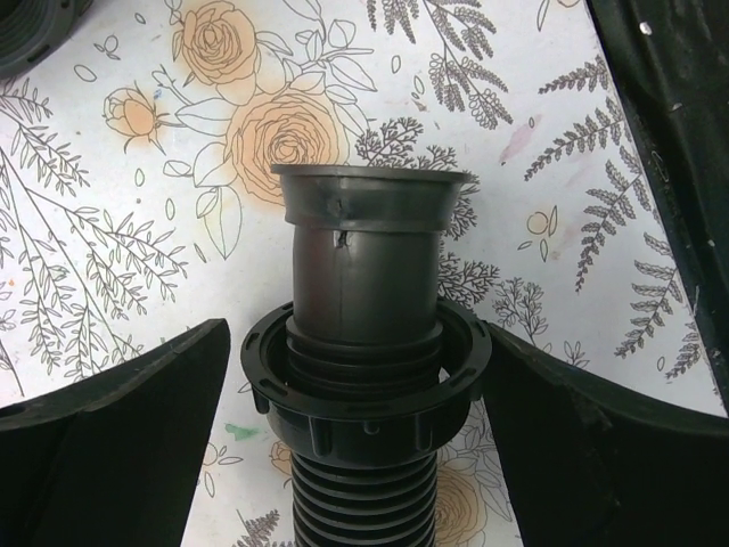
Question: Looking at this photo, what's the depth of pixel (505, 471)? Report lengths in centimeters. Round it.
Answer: about 12 cm

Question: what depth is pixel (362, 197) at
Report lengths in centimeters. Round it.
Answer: about 10 cm

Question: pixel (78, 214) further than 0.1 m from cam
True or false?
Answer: true

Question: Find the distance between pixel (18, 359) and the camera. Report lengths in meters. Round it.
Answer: about 0.17 m

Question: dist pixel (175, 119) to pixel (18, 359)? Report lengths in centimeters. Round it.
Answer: about 11 cm

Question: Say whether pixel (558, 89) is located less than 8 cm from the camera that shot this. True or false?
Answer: false

